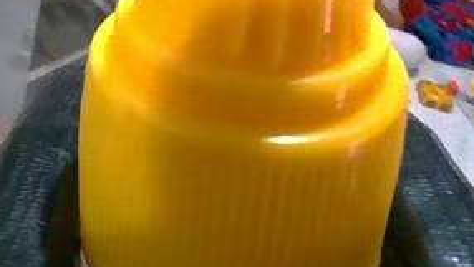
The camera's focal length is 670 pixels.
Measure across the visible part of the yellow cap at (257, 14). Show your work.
Actual size ≈ 2.5 cm
Endpoints: (120, 4), (382, 24)
Size in pixels = √((382 - 120)² + (24 - 4)²) = 263 px
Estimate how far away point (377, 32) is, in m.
0.06
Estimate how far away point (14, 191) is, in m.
0.07
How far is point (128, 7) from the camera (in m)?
0.06
